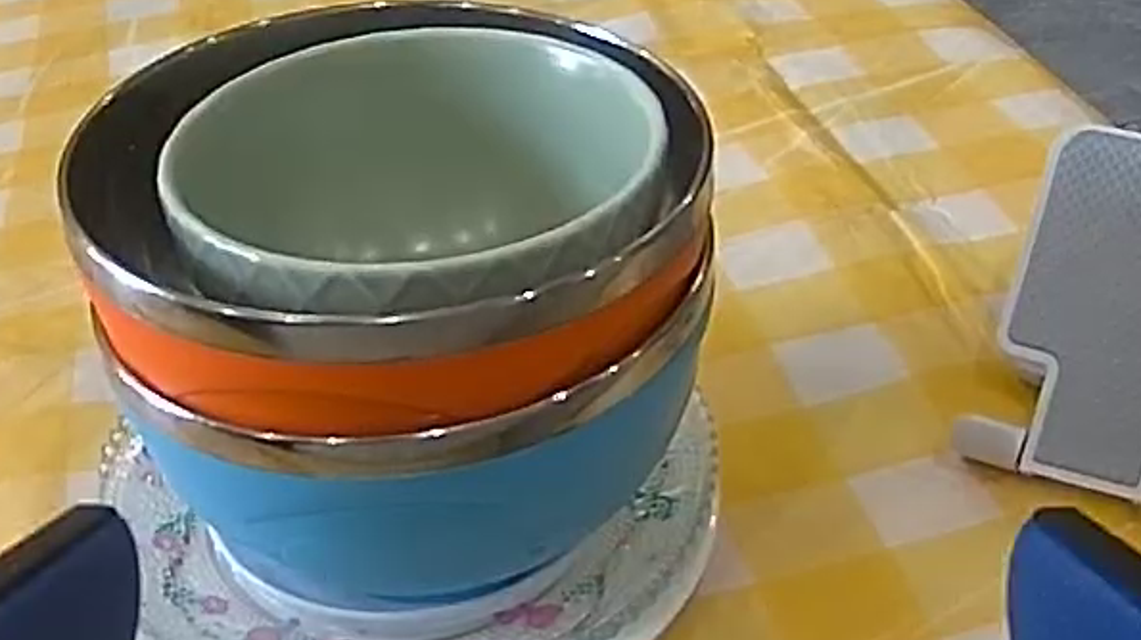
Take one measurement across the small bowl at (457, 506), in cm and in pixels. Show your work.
Actual size: about 9.1 cm
Opposite edges: (179, 494), (681, 415)
Size in the image = sqrt((681 - 179)^2 + (494 - 415)^2) = 508 px
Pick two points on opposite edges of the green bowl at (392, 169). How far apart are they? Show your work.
Actual size: about 9.2 cm
Opposite edges: (160, 196), (663, 140)
Size in the image = sqrt((663 - 160)^2 + (196 - 140)^2) = 506 px
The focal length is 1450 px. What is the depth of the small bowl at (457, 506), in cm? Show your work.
Distance = focal length * actual size / size in the image = 1450 * 9.1 / 508 = 26.0 cm
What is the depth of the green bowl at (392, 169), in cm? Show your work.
Distance = focal length * actual size / size in the image = 1450 * 9.2 / 506 = 26.4 cm
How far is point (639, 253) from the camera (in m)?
0.23
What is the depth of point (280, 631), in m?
0.28
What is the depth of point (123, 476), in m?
0.33
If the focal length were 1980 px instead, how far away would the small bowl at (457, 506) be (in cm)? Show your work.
Distance = focal length * actual size / size in the image = 1980 * 9.1 / 508 = 35.5 cm
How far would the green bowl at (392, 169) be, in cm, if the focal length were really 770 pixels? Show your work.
Distance = focal length * actual size / size in the image = 770 * 9.2 / 506 = 14.0 cm
